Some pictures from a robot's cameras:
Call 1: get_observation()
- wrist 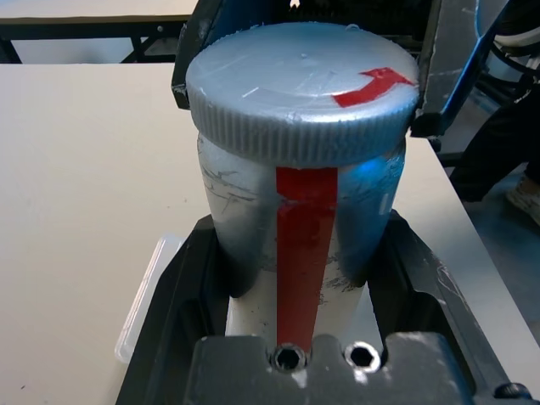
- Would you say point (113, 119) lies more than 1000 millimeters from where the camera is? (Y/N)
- N
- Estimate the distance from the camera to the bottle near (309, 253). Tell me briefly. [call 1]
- Roughly 82 millimeters from the viewpoint.
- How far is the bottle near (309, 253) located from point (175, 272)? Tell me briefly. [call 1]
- About 35 millimeters.
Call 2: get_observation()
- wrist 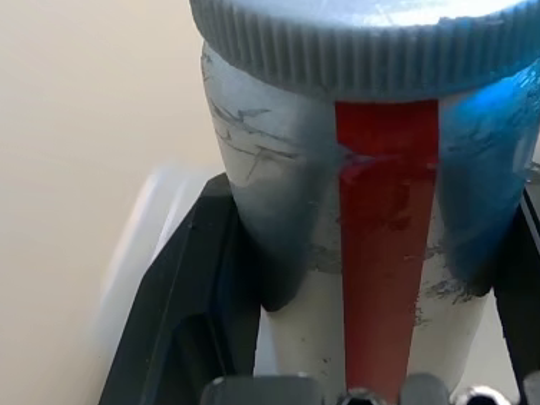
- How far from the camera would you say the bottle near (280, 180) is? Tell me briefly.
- Maybe 80 millimeters.
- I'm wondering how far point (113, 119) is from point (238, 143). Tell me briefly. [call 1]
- About 460 millimeters.
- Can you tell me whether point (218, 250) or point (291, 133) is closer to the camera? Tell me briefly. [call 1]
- Point (291, 133) is closer.
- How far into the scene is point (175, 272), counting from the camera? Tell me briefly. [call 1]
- The camera is 87 millimeters from point (175, 272).
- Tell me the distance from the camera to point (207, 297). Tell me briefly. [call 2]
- Estimated at 85 millimeters.
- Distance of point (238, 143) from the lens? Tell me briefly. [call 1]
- Its depth is about 68 millimeters.
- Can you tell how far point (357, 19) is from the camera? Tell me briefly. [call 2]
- Point (357, 19) sits about 59 millimeters away.
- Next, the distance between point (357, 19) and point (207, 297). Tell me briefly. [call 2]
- 46 millimeters
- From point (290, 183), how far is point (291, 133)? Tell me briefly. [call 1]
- 12 millimeters or so.
